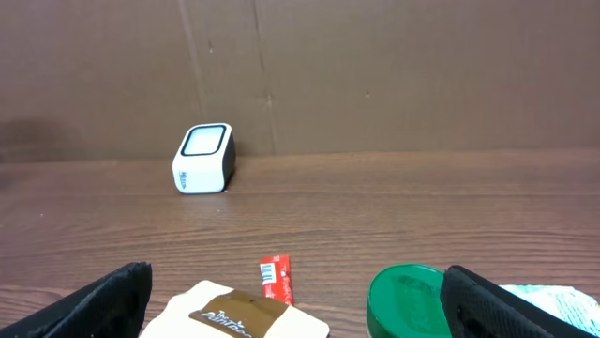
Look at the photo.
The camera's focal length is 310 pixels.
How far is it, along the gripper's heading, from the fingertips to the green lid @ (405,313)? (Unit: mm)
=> about 62mm
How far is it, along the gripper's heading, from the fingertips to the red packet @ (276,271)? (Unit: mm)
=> about 187mm
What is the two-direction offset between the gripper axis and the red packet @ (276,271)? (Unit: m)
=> 0.025m to the left and 0.174m down
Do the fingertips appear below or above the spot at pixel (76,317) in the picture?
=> above
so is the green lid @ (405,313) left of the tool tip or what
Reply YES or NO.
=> NO
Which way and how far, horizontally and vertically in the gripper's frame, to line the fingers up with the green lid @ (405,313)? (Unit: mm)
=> 67mm to the right and 89mm down
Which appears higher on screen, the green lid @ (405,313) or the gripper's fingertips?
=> the gripper's fingertips
